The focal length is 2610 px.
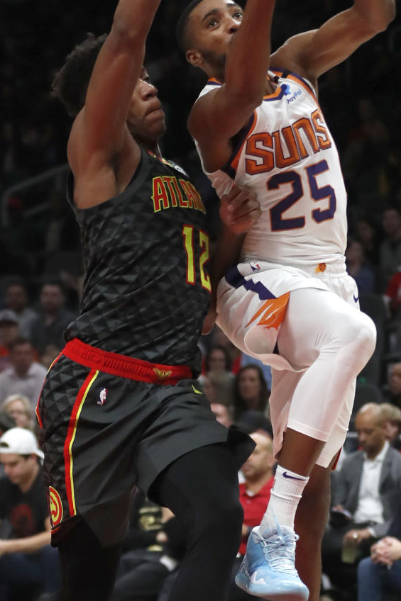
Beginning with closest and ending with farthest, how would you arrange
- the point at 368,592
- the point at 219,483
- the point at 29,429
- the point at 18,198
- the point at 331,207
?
the point at 219,483 < the point at 331,207 < the point at 368,592 < the point at 29,429 < the point at 18,198

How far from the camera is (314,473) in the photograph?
7738 mm

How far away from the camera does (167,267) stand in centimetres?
705

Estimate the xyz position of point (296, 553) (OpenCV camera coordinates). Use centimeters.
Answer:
(29, 75, 776)

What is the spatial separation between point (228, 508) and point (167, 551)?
28.4 ft

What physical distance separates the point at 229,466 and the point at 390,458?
29.2 feet

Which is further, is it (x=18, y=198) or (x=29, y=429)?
(x=18, y=198)

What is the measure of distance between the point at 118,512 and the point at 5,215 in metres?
21.2

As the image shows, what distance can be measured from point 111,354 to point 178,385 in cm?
20

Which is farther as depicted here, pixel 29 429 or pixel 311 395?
pixel 29 429

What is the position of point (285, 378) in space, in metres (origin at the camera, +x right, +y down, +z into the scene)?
(0.26, 0.23, 7.85)

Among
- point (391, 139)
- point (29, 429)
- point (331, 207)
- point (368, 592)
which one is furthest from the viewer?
point (391, 139)

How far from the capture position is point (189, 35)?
7.80 m

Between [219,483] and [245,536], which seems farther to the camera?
[245,536]

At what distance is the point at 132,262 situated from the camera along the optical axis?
23.0 ft

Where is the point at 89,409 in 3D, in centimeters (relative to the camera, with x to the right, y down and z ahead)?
(-30, 29, 693)

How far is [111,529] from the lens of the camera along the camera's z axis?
6.90 metres

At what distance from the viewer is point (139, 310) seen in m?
7.01

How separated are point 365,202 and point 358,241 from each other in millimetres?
1444

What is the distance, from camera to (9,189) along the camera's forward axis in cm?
2802

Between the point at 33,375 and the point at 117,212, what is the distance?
1322 cm

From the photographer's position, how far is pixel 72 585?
708 centimetres

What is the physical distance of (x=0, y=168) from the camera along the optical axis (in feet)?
96.1
